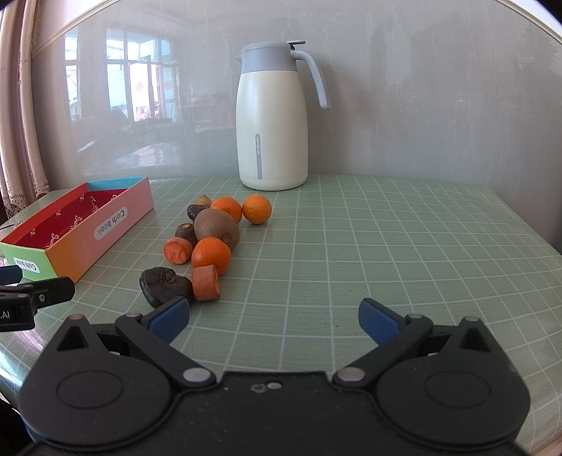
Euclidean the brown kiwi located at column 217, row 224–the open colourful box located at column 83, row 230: 6.7 in
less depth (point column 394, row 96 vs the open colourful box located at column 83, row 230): The open colourful box located at column 83, row 230
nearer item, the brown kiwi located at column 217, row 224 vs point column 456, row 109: The brown kiwi located at column 217, row 224
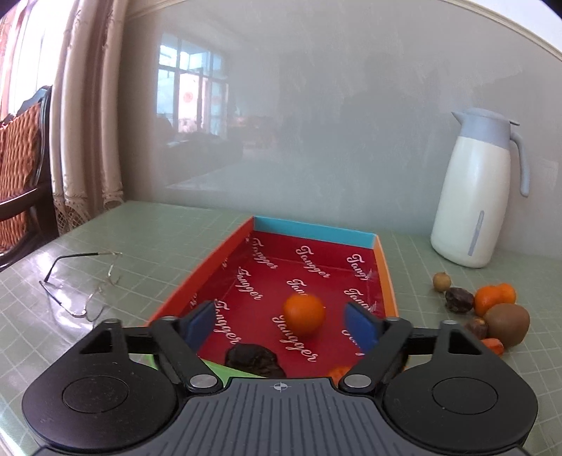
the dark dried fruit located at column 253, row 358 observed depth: 6.5 in
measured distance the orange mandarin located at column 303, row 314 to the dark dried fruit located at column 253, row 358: 2.7 in
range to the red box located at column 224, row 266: 10.7 in
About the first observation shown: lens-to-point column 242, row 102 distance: 15.7 in
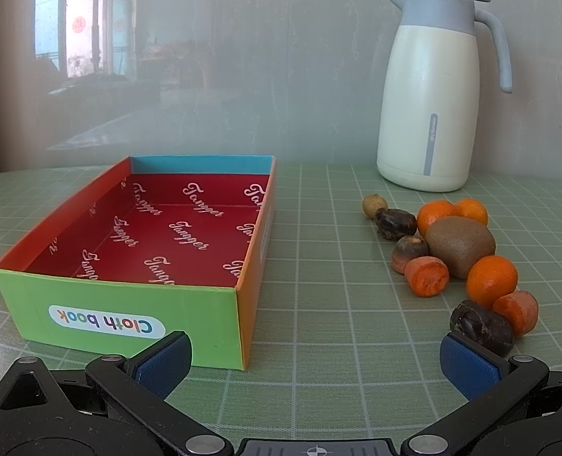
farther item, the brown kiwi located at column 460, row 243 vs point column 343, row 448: The brown kiwi located at column 460, row 243
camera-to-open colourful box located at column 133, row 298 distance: 7.1 in
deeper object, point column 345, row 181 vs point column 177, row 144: Point column 177, row 144
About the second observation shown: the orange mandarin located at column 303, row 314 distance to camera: 8.6 in
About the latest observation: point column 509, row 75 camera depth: 15.3 in
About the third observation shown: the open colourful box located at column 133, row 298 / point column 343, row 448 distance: 5.9 in
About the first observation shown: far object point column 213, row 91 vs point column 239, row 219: Point column 213, row 91
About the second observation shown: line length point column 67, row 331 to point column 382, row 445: 11.0 in
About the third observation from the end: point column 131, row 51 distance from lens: 17.5 in
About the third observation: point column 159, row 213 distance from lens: 15.4 in
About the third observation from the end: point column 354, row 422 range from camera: 1.6 in
